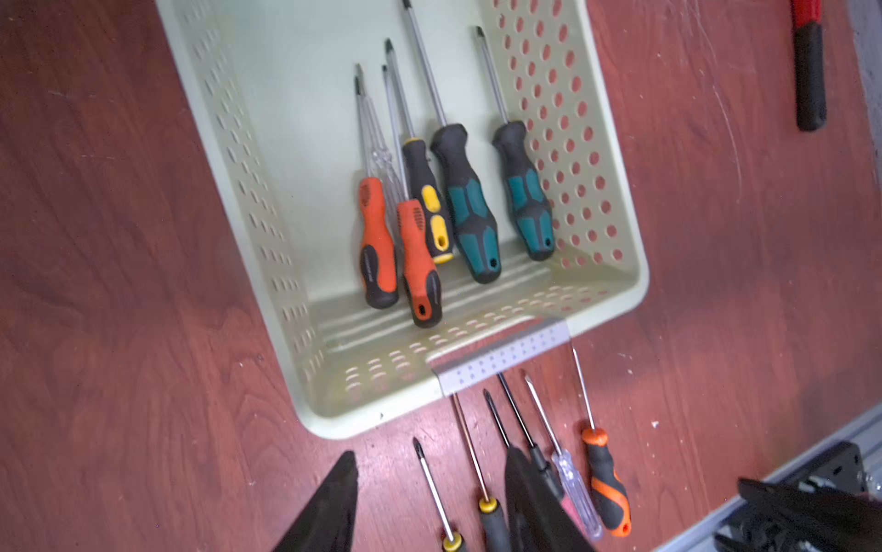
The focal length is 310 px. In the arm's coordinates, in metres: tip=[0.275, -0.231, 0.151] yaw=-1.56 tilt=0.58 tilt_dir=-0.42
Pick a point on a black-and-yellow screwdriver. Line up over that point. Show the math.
Black-and-yellow screwdriver: pixel (491, 514)
Where the gripper would land: (404, 396)
Offset right in the image ≈ 0.078 m
Offset up in the image ≈ -0.108 m
Image right, in the arm's axes = (cos(yaw), sin(yaw)) = (cos(-1.56), sin(-1.56)) = (0.011, -1.000)
Image up, in the arm's axes = (-sin(yaw), cos(yaw)) = (1.000, 0.011)
Move = offset right × image right + offset up × image up = 0.078 × (0.011, -1.000) + (-0.108) × (1.000, 0.011) = (-0.107, -0.079) m
New position = tip + move = (0.275, -0.231) + (-0.107, -0.079) = (0.168, -0.310) m
Length of the move = √((-0.107)² + (-0.079)²) = 0.133 m
Lined up before the move (within 0.02 m)? 0.133 ≥ 0.02, so no
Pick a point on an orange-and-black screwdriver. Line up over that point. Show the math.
Orange-and-black screwdriver: pixel (378, 246)
Where the gripper would land: (404, 396)
Offset right in the image ≈ -0.008 m
Offset up in the image ≈ 0.077 m
Image right, in the arm's axes = (cos(yaw), sin(yaw)) = (cos(-1.56), sin(-1.56)) = (0.011, -1.000)
Image up, in the arm's axes = (-sin(yaw), cos(yaw)) = (1.000, 0.011)
Move = offset right × image right + offset up × image up = -0.008 × (0.011, -1.000) + 0.077 × (1.000, 0.011) = (0.077, 0.009) m
New position = tip + move = (0.275, -0.231) + (0.077, 0.009) = (0.352, -0.222) m
Length of the move = √(0.077² + 0.009²) = 0.078 m
Lined up before the move (within 0.02 m)? 0.078 ≥ 0.02, so no
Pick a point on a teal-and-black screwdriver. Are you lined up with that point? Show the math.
Teal-and-black screwdriver: pixel (528, 202)
Where the gripper would land: (404, 396)
Offset right in the image ≈ 0.102 m
Offset up in the image ≈ 0.112 m
Image right, in the arm's axes = (cos(yaw), sin(yaw)) = (cos(-1.56), sin(-1.56)) = (0.011, -1.000)
Image up, in the arm's axes = (-sin(yaw), cos(yaw)) = (1.000, 0.011)
Move = offset right × image right + offset up × image up = 0.102 × (0.011, -1.000) + 0.112 × (1.000, 0.011) = (0.113, -0.101) m
New position = tip + move = (0.275, -0.231) + (0.113, -0.101) = (0.388, -0.332) m
Length of the move = √(0.113² + (-0.101)²) = 0.152 m
Lined up (within 0.02 m)? 0.152 ≥ 0.02, so no
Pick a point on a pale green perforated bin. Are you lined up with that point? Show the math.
Pale green perforated bin: pixel (268, 58)
Where the gripper would land: (404, 396)
Offset right in the image ≈ -0.083 m
Offset up in the image ≈ 0.200 m
Image right, in the arm's axes = (cos(yaw), sin(yaw)) = (cos(-1.56), sin(-1.56)) = (0.011, -1.000)
Image up, in the arm's axes = (-sin(yaw), cos(yaw)) = (1.000, 0.011)
Move = offset right × image right + offset up × image up = -0.083 × (0.011, -1.000) + 0.200 × (1.000, 0.011) = (0.199, 0.085) m
New position = tip + move = (0.275, -0.231) + (0.199, 0.085) = (0.474, -0.146) m
Length of the move = √(0.199² + 0.085²) = 0.216 m
Lined up (within 0.02 m)? 0.216 ≥ 0.02, so no
